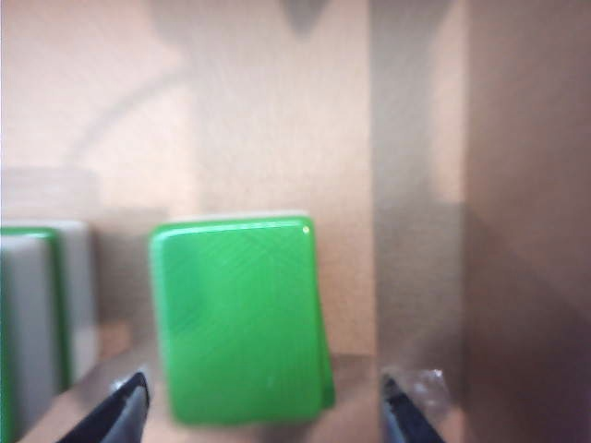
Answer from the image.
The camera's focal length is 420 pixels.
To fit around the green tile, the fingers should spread 31 mm.
